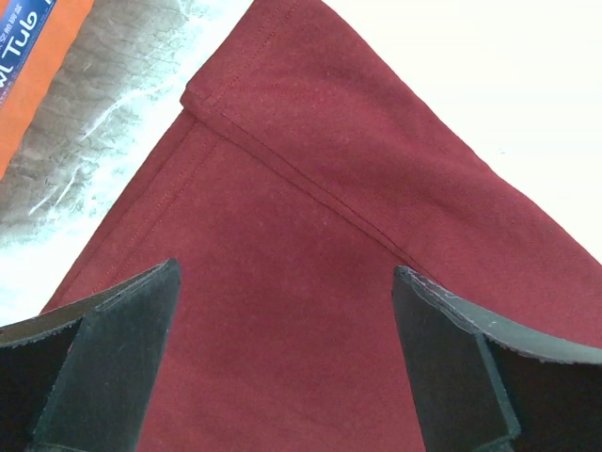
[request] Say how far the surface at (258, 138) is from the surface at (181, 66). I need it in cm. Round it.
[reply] 7
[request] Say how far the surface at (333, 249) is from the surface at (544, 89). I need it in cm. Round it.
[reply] 21
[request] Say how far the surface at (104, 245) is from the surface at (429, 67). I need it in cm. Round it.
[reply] 26
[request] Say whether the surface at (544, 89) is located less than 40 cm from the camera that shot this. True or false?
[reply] True
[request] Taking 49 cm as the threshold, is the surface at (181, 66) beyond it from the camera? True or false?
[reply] False
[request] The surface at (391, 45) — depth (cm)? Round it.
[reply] 26
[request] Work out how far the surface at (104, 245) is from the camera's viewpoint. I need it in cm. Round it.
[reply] 24
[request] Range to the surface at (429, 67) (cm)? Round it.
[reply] 26
